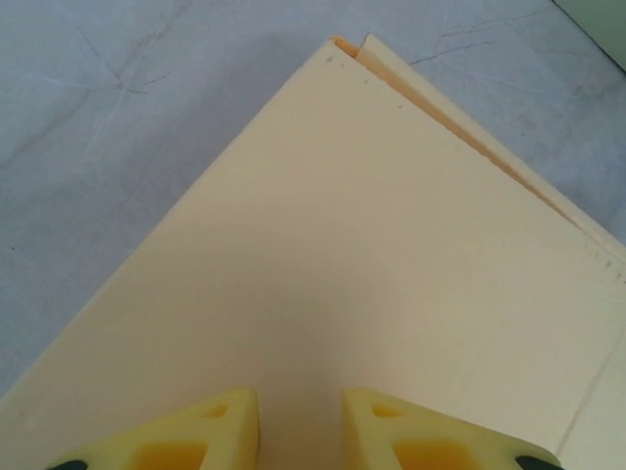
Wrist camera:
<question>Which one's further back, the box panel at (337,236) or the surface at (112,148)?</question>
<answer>The surface at (112,148).</answer>
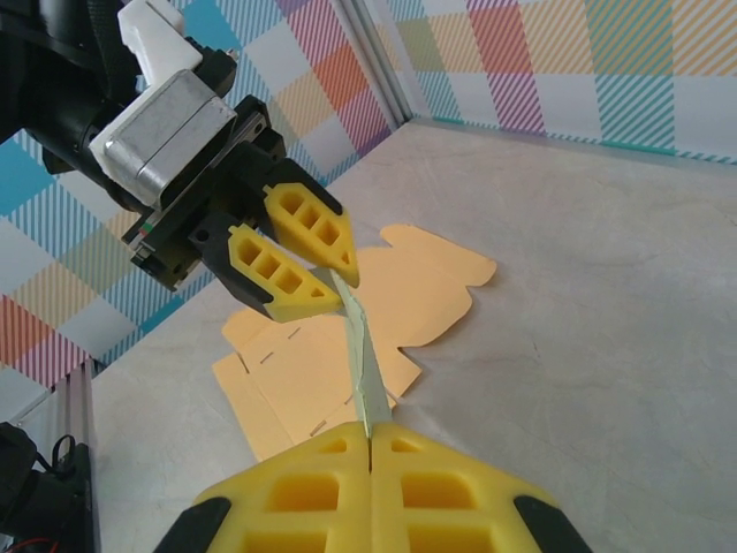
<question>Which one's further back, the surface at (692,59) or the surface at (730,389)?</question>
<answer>The surface at (692,59).</answer>
